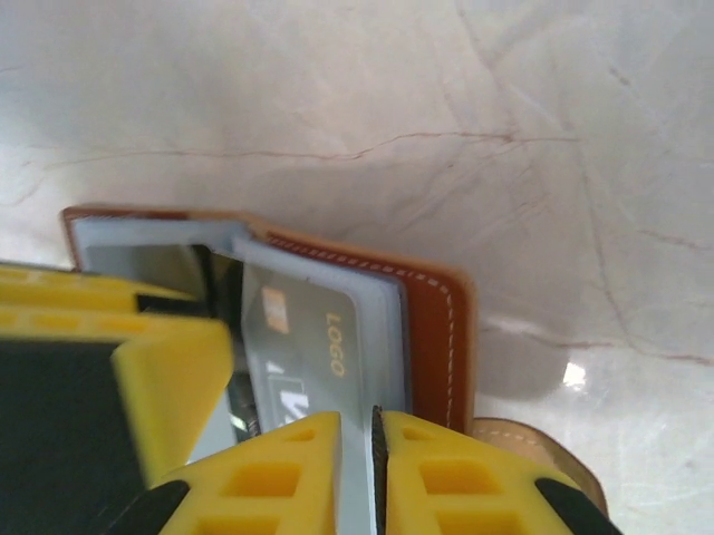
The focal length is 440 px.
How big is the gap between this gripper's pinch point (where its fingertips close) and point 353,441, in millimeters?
8

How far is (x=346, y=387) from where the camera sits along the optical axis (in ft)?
0.318

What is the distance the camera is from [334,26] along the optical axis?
10.5 centimetres

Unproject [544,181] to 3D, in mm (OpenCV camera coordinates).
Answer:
(44, -20, 99)

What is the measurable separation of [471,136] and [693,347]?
2.73 inches

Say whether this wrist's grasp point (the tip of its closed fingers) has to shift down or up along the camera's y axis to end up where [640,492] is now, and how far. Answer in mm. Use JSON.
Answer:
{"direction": "down", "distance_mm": 24}

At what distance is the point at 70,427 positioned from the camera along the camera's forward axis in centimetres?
7.7

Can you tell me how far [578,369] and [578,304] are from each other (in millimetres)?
18

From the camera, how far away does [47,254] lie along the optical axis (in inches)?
7.04

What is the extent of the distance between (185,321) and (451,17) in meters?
0.093

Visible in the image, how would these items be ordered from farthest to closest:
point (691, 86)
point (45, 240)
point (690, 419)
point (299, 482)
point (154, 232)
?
point (45, 240)
point (154, 232)
point (690, 419)
point (691, 86)
point (299, 482)

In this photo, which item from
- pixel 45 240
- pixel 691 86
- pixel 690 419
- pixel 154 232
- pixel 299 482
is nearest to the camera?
pixel 299 482

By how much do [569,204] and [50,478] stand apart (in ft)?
0.382

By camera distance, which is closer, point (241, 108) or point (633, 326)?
point (633, 326)

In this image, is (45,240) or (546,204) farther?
(45,240)

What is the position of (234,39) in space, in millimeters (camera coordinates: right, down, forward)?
(-31, -61, 116)

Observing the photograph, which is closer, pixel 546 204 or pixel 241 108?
pixel 546 204

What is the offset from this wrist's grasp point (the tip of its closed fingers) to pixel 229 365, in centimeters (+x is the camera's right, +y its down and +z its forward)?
(-3.4, -1.0, 2.4)

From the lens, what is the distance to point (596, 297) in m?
0.103

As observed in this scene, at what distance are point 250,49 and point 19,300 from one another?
87 mm

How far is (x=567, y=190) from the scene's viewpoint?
9.7 centimetres

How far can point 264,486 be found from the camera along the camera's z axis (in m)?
0.070

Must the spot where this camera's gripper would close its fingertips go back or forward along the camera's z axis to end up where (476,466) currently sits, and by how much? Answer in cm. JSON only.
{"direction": "back", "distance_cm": 2.4}

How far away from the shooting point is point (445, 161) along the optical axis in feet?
0.346

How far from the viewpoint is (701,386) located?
0.329 feet

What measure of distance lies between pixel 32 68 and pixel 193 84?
6.8 cm

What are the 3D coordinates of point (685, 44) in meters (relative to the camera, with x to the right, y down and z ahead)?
(0.063, -0.042, 0.082)
